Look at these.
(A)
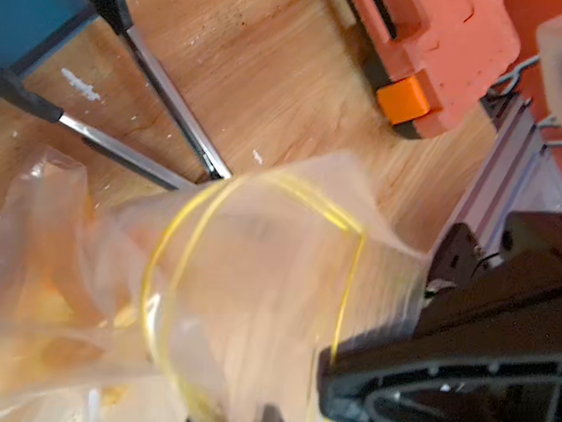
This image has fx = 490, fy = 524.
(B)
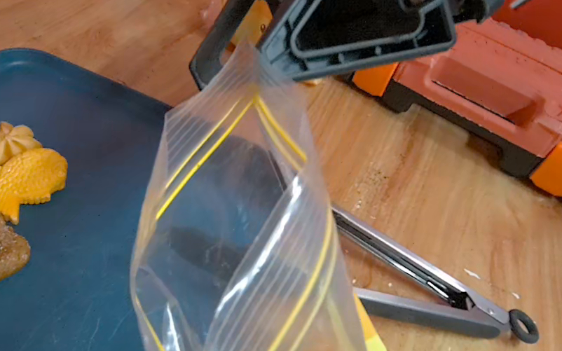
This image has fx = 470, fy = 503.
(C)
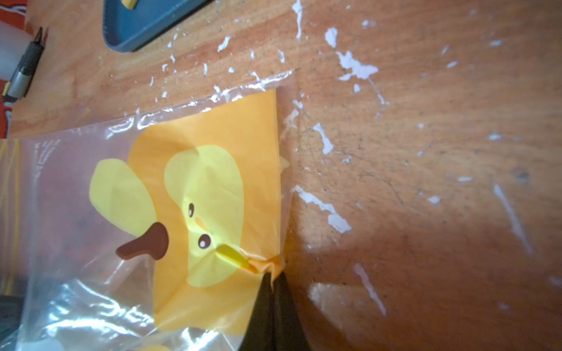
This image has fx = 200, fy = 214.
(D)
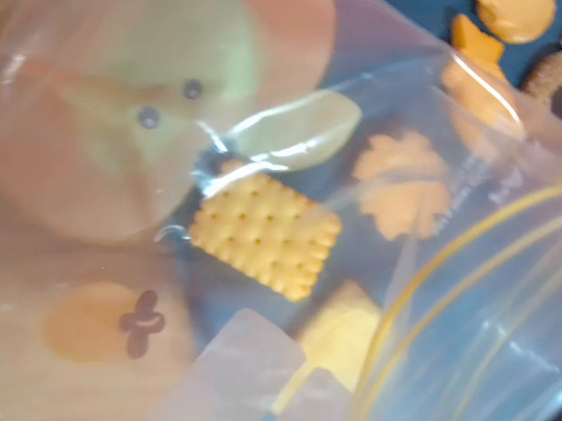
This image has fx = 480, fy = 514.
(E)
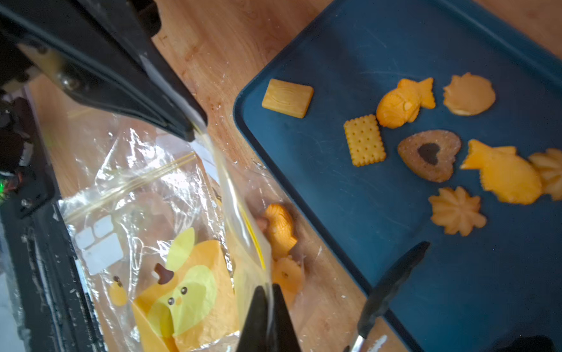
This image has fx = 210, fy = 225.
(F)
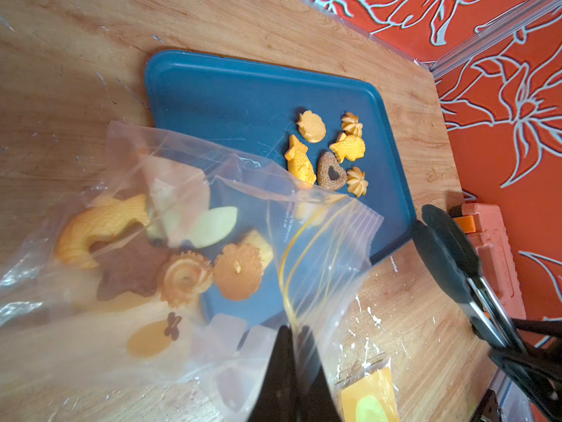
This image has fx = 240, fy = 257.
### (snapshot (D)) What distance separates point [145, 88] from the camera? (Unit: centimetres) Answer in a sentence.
Measured from the camera, point [145, 88] is 18.2 centimeters away.

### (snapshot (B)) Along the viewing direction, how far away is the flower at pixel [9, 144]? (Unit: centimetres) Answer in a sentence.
Along the camera's viewing axis, the flower at pixel [9, 144] is 29.9 centimeters out.

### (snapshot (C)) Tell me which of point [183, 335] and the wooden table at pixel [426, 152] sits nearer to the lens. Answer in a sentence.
Depth-wise, of point [183, 335] and the wooden table at pixel [426, 152], the nearer is the wooden table at pixel [426, 152].

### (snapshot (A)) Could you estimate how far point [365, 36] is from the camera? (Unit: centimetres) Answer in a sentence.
Point [365, 36] appears at a camera distance of 44.9 centimeters.

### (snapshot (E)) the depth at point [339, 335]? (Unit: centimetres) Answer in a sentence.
Point [339, 335] lies at roughly 22.6 centimeters from the camera.

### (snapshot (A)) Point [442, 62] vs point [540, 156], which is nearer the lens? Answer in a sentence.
In the comparison between point [442, 62] and point [540, 156], the closer to the camera is point [442, 62].

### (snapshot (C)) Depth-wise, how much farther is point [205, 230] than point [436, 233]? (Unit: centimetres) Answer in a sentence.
Relative to point [436, 233], point [205, 230] is further back by 4.1 centimeters.

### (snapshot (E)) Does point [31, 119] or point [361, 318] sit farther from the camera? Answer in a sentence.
For point [31, 119] versus point [361, 318], the deeper object is point [31, 119].

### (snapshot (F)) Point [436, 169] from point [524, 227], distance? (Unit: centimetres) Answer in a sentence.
Between point [436, 169] and point [524, 227], the distance is 28.9 centimeters.

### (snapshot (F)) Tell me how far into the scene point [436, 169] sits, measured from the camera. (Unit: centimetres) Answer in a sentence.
The distance from the camera to point [436, 169] is 52.6 centimeters.

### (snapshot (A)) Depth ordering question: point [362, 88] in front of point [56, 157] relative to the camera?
Nope.

